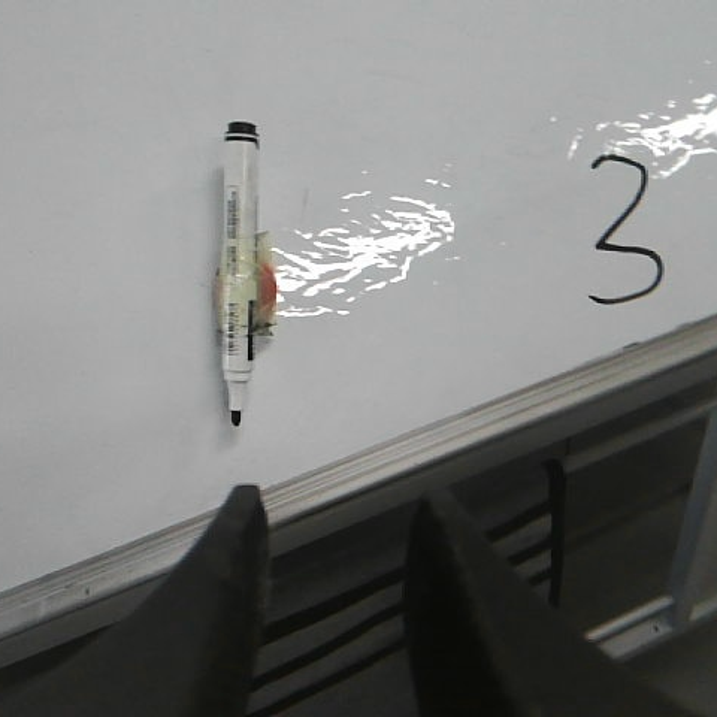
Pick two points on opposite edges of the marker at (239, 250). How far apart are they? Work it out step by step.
True span: about 13.5 cm
Edge pixels: (233, 423), (244, 123)
Span in pixels = sqrt((244 - 233)^2 + (423 - 123)^2) = 300 px
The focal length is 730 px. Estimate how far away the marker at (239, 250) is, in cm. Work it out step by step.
Distance = focal length * true span / span in pixels = 730 * 13.5 / 300 = 32.9 cm
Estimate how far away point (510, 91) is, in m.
0.379
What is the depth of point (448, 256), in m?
0.376
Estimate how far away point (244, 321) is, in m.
0.331
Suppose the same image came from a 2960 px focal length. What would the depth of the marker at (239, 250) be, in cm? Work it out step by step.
Distance = focal length * true span / span in pixels = 2960 * 13.5 / 300 = 133.2 cm
